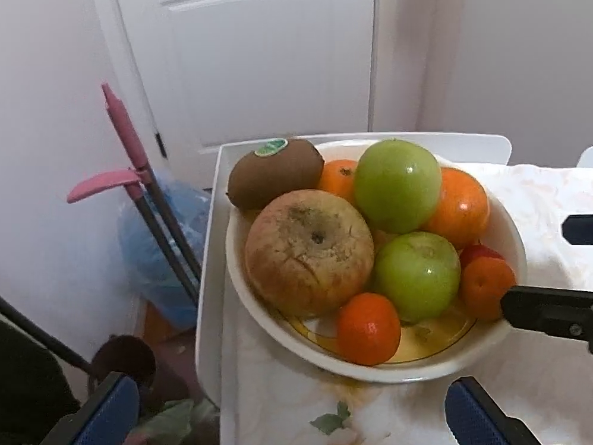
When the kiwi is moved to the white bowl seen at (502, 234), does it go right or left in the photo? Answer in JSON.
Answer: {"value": "right"}
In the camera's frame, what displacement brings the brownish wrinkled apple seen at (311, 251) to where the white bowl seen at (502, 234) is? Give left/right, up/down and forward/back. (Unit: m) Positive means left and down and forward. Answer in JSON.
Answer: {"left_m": -0.140, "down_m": -0.016, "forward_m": 0.049}
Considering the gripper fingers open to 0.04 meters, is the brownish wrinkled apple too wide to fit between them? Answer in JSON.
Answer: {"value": true}
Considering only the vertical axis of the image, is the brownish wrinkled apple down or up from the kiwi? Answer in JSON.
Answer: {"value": "down"}
